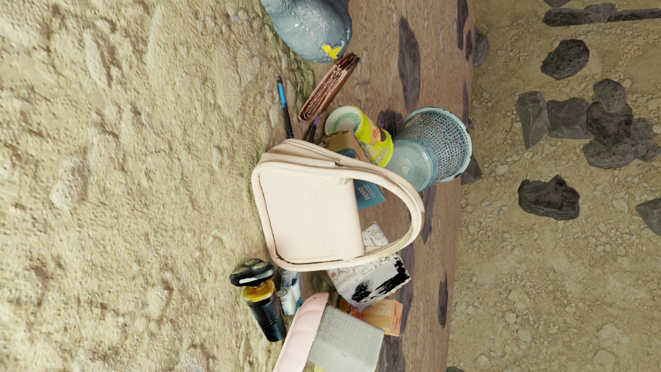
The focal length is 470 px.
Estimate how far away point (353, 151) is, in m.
0.844
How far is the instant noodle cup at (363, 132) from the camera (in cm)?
92.6
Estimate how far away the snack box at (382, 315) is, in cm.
112.5
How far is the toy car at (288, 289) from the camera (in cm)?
73.9
